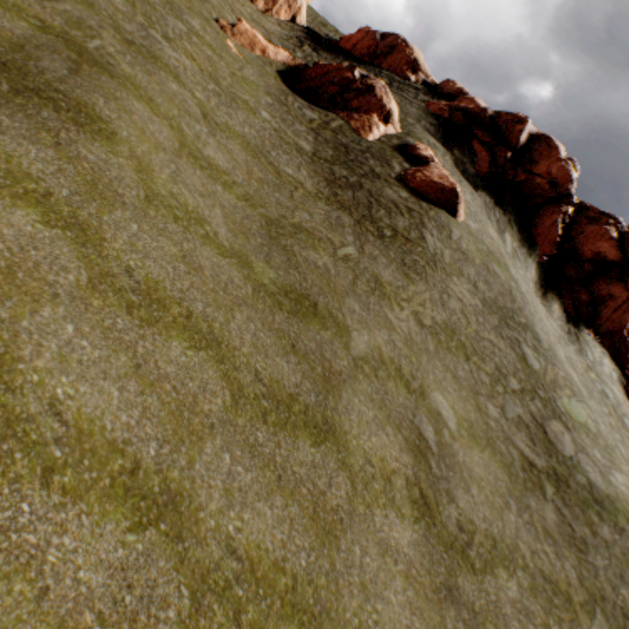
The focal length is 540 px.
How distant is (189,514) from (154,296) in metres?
3.48

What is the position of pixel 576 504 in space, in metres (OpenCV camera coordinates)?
(7.62, 5.39, 16.66)

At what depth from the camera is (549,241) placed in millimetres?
31024

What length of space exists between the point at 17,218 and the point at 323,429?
657 centimetres

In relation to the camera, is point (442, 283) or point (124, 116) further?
point (442, 283)

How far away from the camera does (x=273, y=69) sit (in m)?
25.0

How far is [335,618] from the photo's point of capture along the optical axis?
852cm

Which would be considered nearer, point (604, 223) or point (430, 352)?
point (430, 352)

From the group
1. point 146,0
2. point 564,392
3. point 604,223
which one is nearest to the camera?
point 146,0

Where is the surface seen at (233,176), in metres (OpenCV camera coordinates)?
(-2.27, -3.93, 14.61)

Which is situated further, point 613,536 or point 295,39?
point 295,39

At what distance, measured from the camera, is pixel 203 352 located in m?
9.18

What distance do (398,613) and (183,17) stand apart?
20.9 meters

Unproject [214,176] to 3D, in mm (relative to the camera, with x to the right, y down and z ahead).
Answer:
(-2628, -3699, 13750)

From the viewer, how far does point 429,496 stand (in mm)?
12398

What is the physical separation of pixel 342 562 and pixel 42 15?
13.6 metres

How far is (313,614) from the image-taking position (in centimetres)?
823

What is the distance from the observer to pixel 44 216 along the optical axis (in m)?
7.77

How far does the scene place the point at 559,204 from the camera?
30803 millimetres

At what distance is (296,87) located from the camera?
24.9 m

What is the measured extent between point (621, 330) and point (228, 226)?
33.8 metres

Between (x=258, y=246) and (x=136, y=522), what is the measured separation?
788cm

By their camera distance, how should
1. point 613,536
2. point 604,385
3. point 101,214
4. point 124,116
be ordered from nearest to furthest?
point 101,214 < point 124,116 < point 613,536 < point 604,385
